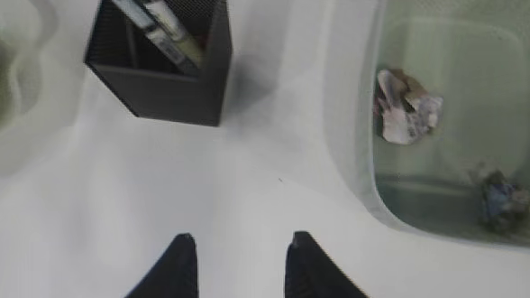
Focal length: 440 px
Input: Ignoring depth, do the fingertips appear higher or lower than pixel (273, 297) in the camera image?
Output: higher
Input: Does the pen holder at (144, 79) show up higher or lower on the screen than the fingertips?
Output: higher
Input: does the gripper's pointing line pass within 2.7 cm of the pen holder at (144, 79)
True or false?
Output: false
